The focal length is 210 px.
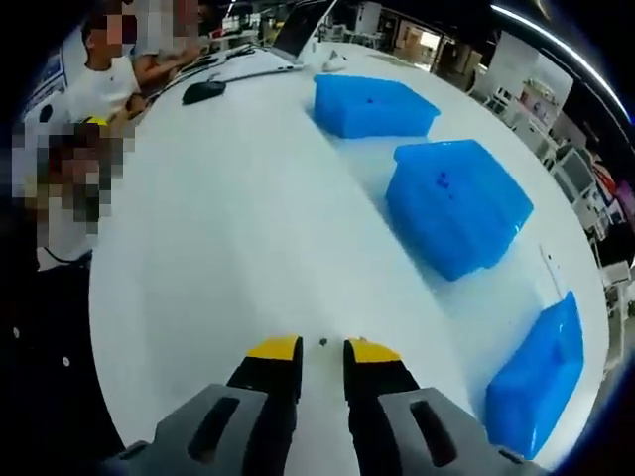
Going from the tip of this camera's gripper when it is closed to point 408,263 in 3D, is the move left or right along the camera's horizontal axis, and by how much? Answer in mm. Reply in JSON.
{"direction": "right", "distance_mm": 61}

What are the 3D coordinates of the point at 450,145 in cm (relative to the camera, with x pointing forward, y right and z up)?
(18.2, 14.3, 10.6)

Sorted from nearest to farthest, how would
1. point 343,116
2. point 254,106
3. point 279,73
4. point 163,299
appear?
point 163,299, point 343,116, point 254,106, point 279,73

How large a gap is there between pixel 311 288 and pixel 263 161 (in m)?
0.147

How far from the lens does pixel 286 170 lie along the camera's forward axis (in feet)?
0.673

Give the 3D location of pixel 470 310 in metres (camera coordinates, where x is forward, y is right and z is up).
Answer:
(0.145, 0.134, -0.063)

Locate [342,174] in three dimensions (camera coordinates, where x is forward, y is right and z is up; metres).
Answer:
(0.209, 0.022, 0.069)

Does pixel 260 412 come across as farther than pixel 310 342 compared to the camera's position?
No

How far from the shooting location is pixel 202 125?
0.251 metres

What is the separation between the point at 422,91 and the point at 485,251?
55.3 cm

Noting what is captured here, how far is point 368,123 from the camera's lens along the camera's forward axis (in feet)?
0.766

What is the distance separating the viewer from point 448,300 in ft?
0.490

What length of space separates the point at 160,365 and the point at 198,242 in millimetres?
110

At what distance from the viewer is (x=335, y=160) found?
0.722 feet

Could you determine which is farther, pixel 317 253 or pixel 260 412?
pixel 317 253

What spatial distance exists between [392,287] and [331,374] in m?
0.079

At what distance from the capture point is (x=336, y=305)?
5.62 inches

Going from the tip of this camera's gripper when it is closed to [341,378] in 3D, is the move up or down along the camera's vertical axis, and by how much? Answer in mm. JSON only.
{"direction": "down", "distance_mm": 37}

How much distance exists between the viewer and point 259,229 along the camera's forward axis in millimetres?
168

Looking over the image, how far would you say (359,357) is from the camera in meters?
0.085

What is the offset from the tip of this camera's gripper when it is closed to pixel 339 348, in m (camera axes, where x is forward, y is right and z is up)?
(0.001, 0.001, -0.018)

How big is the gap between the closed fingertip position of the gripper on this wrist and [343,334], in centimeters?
1.1

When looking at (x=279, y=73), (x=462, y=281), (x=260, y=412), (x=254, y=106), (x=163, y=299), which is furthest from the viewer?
(x=279, y=73)

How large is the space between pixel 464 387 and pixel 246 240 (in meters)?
0.222

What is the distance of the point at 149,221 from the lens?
16.2cm

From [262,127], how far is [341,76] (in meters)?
0.152

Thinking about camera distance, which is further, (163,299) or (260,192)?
(260,192)
